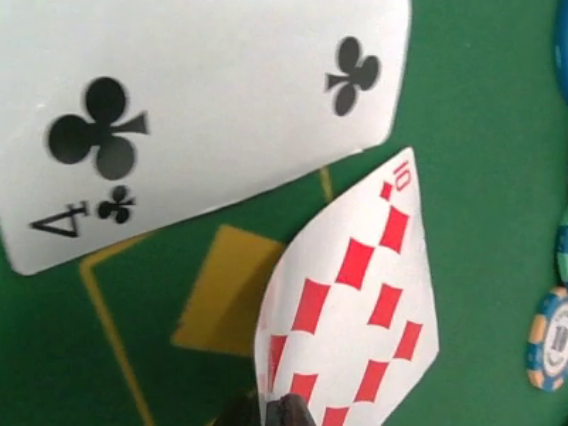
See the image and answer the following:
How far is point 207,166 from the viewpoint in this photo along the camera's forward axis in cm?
9.5

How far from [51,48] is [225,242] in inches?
1.75

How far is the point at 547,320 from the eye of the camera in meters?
0.197

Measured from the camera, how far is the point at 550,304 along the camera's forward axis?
198 mm

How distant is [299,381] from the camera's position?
0.111m

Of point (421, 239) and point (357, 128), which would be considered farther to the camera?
point (421, 239)

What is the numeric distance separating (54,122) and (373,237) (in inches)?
2.89

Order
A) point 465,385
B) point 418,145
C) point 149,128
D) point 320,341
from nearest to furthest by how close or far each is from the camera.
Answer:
1. point 149,128
2. point 320,341
3. point 418,145
4. point 465,385

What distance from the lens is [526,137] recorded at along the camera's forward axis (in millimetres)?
175

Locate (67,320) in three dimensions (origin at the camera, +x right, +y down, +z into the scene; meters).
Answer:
(-0.034, 0.017, 0.084)

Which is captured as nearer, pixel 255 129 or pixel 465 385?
pixel 255 129

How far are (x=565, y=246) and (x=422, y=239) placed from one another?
8.6cm

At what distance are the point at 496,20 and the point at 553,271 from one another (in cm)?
9.6

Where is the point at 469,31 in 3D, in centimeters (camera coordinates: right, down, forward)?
(4.8, -4.7, 14.7)

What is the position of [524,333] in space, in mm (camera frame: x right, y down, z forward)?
(83, 42, 193)

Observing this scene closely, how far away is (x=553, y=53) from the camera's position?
0.180 meters

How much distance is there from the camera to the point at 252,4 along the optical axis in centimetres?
9.5

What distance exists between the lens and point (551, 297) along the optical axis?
19.9 centimetres

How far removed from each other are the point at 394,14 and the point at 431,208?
52 mm

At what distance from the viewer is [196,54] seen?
0.090 m

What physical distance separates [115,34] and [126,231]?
0.098 ft

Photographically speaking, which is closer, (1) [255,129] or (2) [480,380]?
(1) [255,129]

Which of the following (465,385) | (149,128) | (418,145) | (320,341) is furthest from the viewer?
(465,385)
